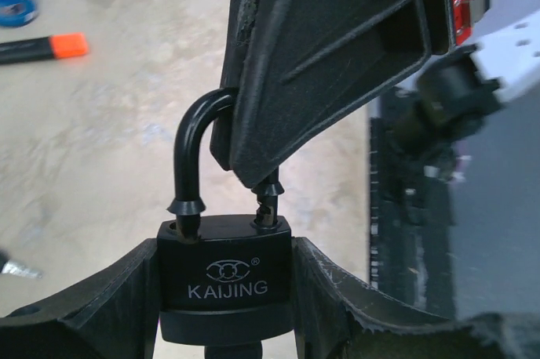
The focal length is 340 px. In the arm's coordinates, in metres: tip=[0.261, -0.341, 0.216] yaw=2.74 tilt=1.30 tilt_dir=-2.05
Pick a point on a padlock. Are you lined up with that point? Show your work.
Padlock: at (224, 252)
Where the gripper would land, going straight down: (229, 245)
Offset right in the picture: about -0.008 m
Offset up in the picture: about -0.010 m
Picture right, in the arm's axes = (cos(yaw), sin(yaw)) = (cos(2.74), sin(2.74)) = (-0.920, 0.391)
Picture up, in the arm's axes = (-sin(yaw), cos(yaw)) = (-0.391, -0.920)
Move = offset right * picture right + offset up * picture up = -0.008 * (-0.920, 0.391) + (-0.010) * (-0.391, -0.920) = (0.011, 0.006) m
New position = tip + move = (0.261, -0.341) + (0.011, 0.006) = (0.272, -0.335) m
Length of the move = sqrt(0.011^2 + 0.006^2) = 0.013 m
Lined up (within 0.02 m)? 0.013 < 0.02, so yes
